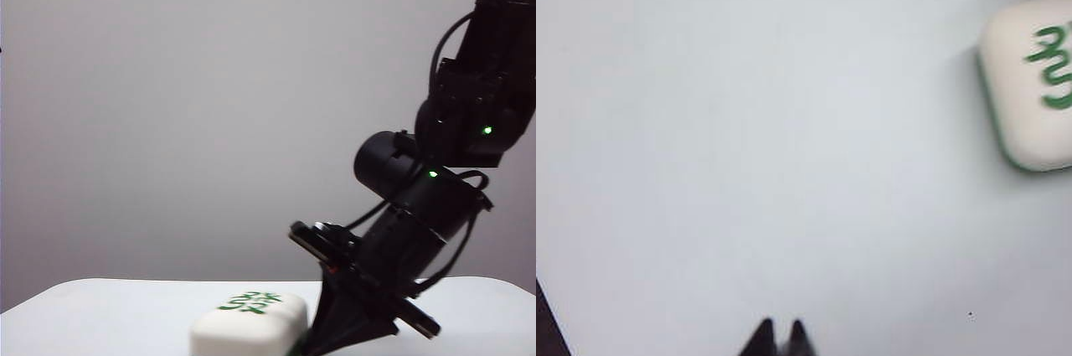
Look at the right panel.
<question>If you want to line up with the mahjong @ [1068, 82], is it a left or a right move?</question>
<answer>right</answer>
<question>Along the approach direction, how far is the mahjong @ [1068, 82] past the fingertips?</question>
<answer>253 millimeters</answer>
